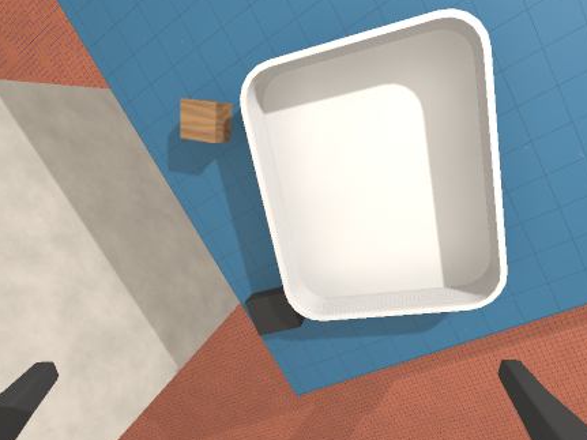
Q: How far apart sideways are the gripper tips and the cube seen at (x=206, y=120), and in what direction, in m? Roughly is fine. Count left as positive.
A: 0.07
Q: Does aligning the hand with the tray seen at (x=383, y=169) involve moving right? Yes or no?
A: yes
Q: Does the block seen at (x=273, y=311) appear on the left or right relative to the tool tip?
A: left
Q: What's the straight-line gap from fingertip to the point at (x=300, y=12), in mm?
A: 285
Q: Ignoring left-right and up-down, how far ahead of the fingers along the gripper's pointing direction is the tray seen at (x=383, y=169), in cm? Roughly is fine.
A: 24
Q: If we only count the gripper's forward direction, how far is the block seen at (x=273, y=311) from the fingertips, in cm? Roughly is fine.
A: 22
